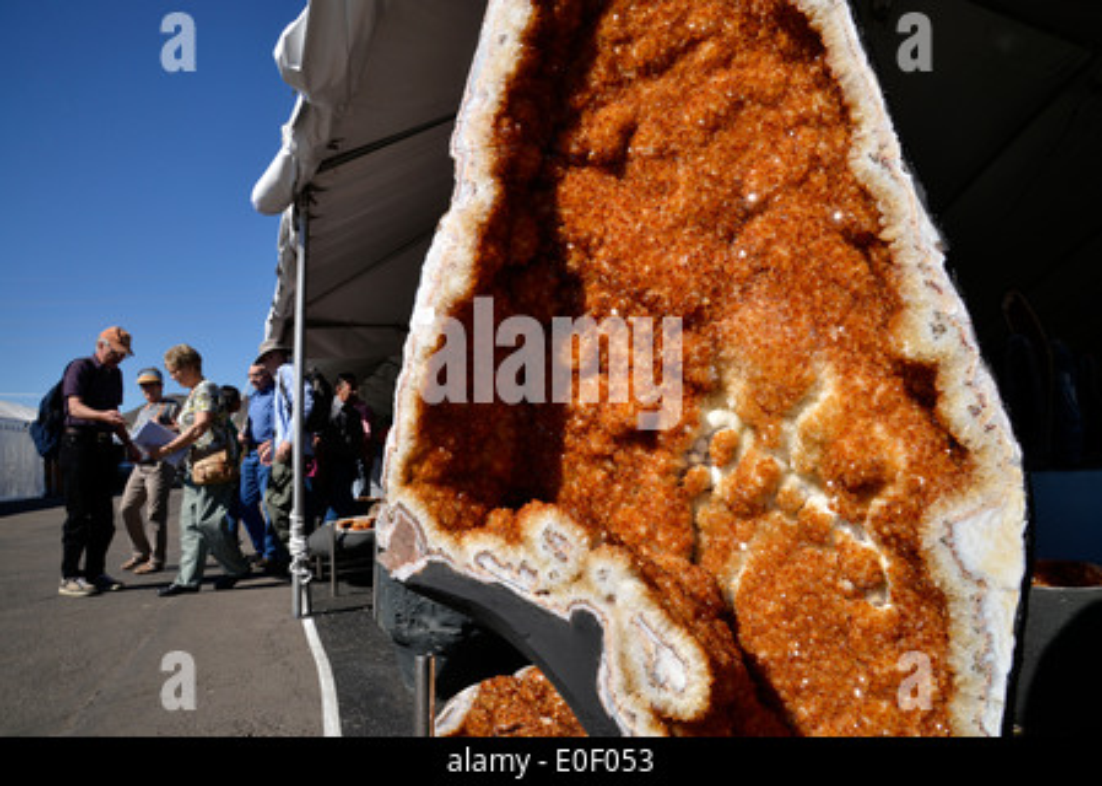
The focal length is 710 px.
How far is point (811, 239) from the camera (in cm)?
173.9
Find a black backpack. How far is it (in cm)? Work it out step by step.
Pixel: (50, 423)
Opposite edges: (45, 458), (57, 381)
Span in the image = sqrt((57 - 45)**2 + (458 - 381)**2) = 78 px
Physical span ~ 51.5 cm
Distance from the camera = focal length * physical span / span in the image = 710 * 51.5 / 78 = 468.8 cm
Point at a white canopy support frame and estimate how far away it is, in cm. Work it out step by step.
Pixel: (300, 435)
Opposite edges: (300, 617), (305, 190)
Span in the image = sqrt((305 - 300)**2 + (617 - 190)**2) = 427 px
Physical span ~ 264.8 cm
Distance from the camera = focal length * physical span / span in the image = 710 * 264.8 / 427 = 440.3 cm
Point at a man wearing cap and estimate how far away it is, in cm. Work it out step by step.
Pixel: (92, 463)
Opposite edges: (82, 595), (104, 330)
Span in the image = sqrt((104 - 82)**2 + (595 - 330)**2) = 266 px
Physical span ~ 177.0 cm
Distance from the camera = focal length * physical span / span in the image = 710 * 177.0 / 266 = 472.4 cm
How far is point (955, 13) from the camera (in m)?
3.303
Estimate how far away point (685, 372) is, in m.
1.801
